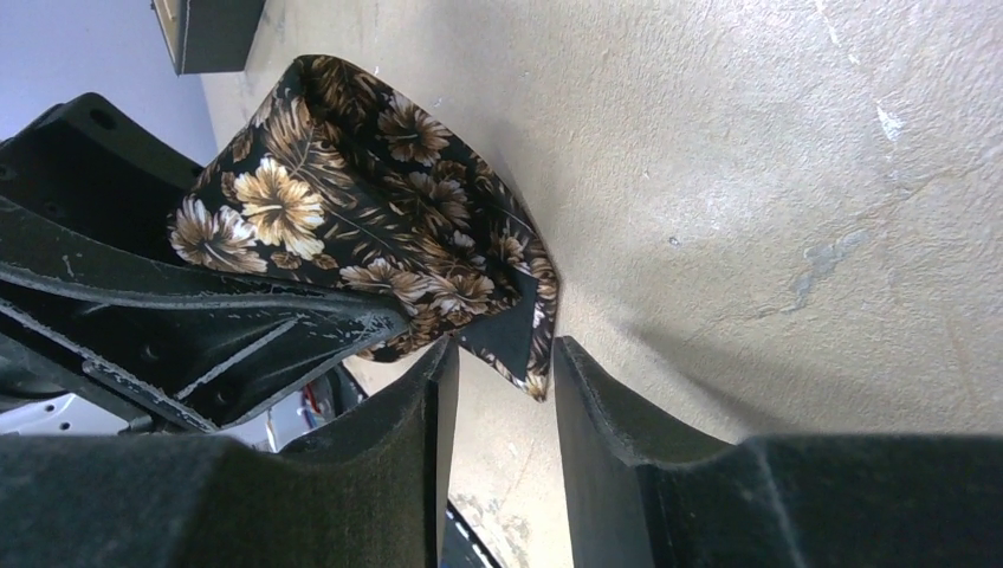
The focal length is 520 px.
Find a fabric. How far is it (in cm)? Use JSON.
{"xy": [345, 198], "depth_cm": 14.1}
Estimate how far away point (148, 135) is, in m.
0.179
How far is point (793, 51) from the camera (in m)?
0.098
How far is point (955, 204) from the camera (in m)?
0.085
